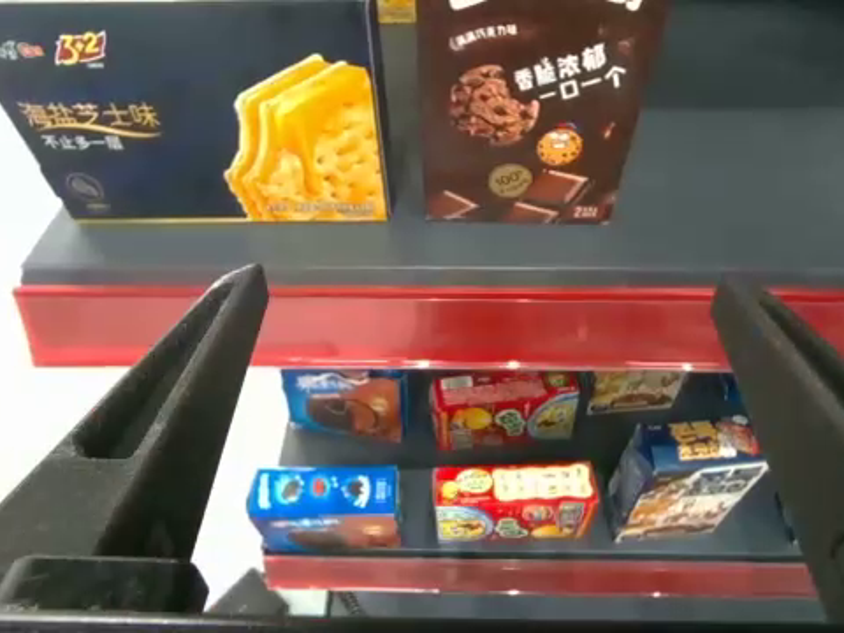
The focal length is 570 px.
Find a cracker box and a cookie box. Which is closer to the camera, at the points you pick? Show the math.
Cracker box: pixel (190, 106), depth ≈ 25.2 cm
Cookie box: pixel (320, 509), depth ≈ 53.5 cm
Compare the depths: 25.2 < 53.5
Closer to the camera: cracker box
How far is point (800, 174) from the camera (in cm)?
31.3
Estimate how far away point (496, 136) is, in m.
0.259
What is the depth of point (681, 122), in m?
0.340
